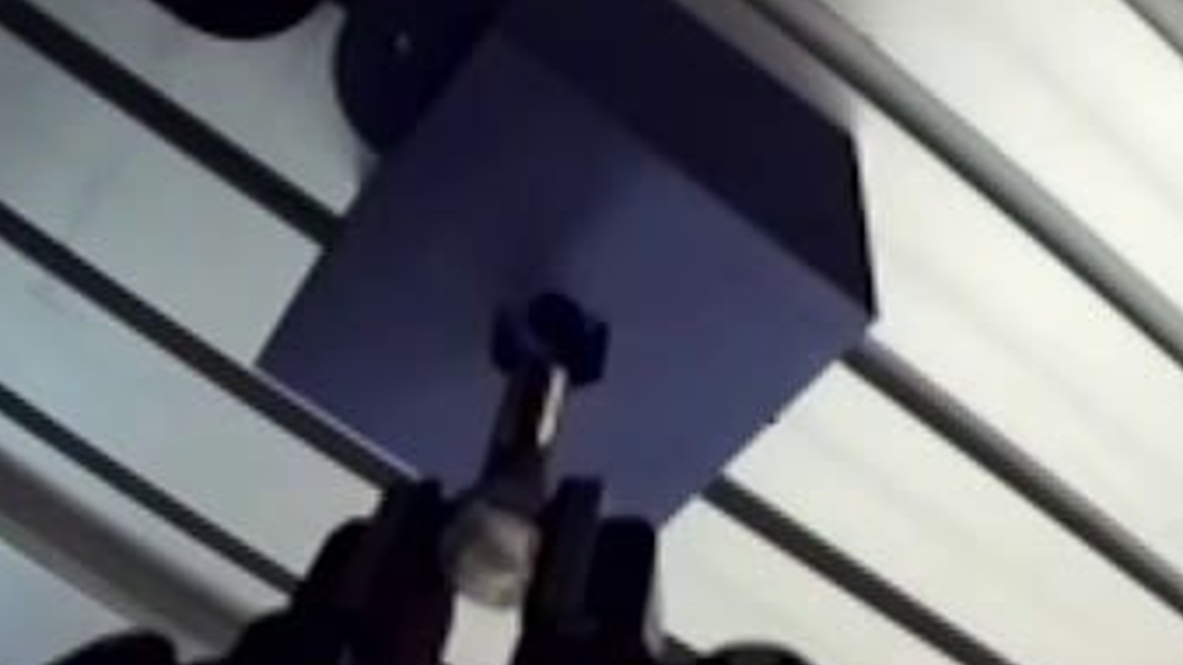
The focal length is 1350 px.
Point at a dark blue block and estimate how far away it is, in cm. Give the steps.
Pixel: (617, 173)
Edges: (406, 141), (780, 412)
Size in the image = sqrt((780 - 406)^2 + (412 - 141)^2) = 462 px
Actual size ≈ 7.3 cm
Distance = focal length * actual size / size in the image = 1350 * 7.3 / 462 = 21.3 cm
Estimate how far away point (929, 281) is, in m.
0.284
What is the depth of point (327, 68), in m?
0.260
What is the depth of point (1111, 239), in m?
0.277
